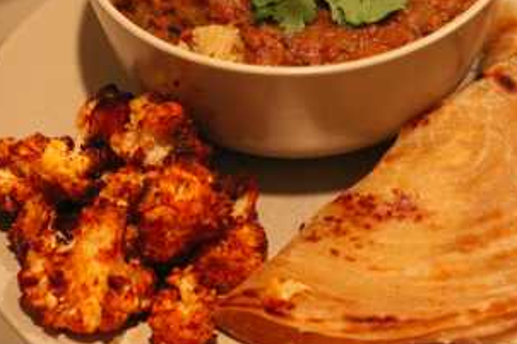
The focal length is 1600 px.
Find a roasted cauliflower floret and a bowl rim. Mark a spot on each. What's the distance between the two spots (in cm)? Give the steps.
Roasted cauliflower floret: at (89, 267), depth: about 50.4 cm
Bowl rim: at (320, 67), depth: about 51.4 cm
Offset across the image: about 9.6 cm
Depth offset = 51.4 - 50.4 = 1.0 cm
Straight-line distance = sqrt(offset across the image^2 + depth offset^2) = sqrt(9.6^2 + 1.0^2) = 9.7 cm
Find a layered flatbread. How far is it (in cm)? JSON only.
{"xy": [499, 209], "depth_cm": 52.5}
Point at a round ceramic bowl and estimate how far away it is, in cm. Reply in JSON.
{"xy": [286, 89], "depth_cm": 51.9}
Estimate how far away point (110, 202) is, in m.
0.52
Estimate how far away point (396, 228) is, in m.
0.53
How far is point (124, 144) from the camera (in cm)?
53.4
